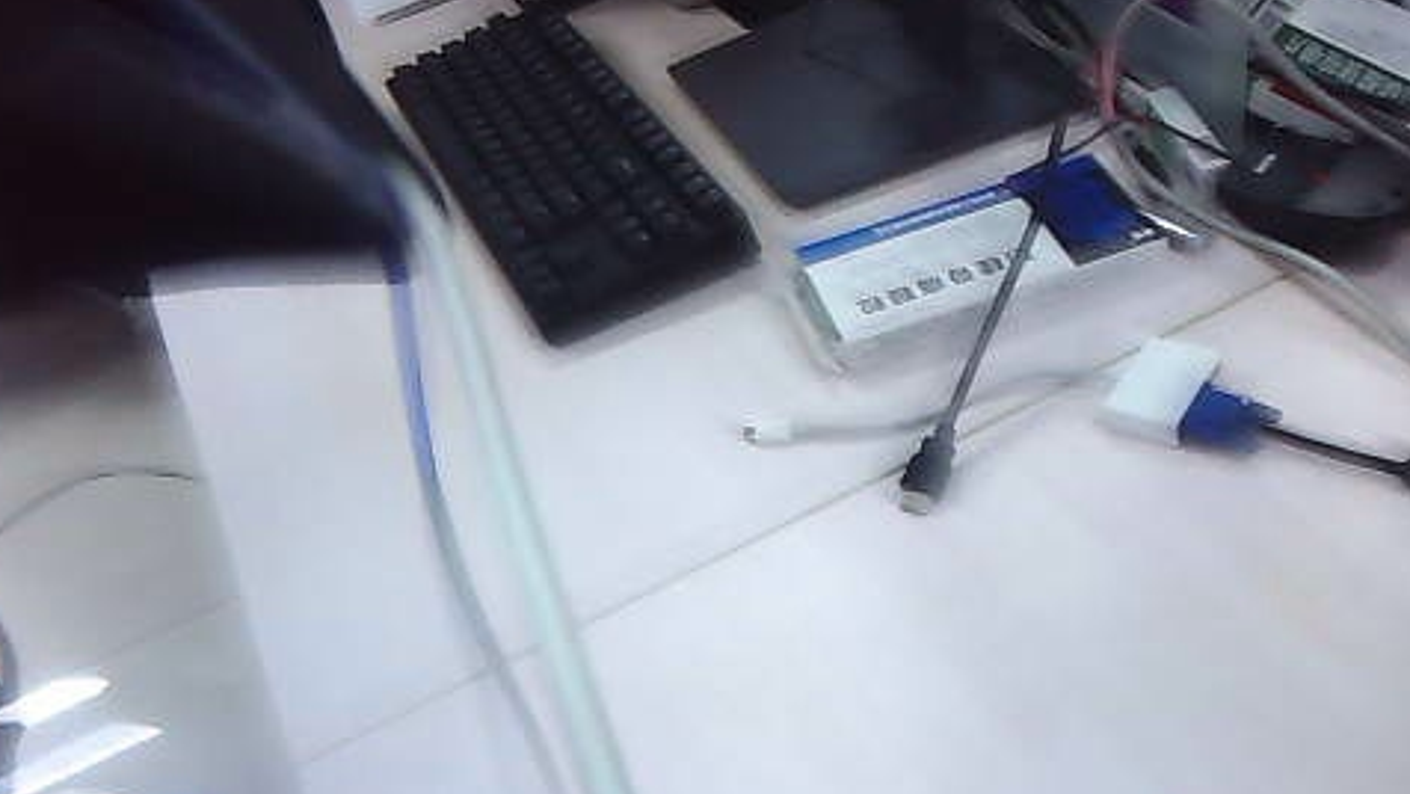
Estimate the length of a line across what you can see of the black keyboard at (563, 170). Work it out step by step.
Actual span ~ 13.1 cm
Edges: (479, 223), (652, 115)
Span in the image = sqrt((652 - 479)**2 + (223 - 115)**2) = 204 px
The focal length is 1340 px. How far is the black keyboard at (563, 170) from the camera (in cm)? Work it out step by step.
Distance from the camera = focal length * actual span / span in the image = 1340 * 13.1 / 204 = 86.0 cm
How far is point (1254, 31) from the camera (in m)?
0.75
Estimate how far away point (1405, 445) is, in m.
0.63
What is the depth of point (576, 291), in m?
0.76
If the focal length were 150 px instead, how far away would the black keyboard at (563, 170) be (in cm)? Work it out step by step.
Distance from the camera = focal length * actual span / span in the image = 150 * 13.1 / 204 = 9.6 cm
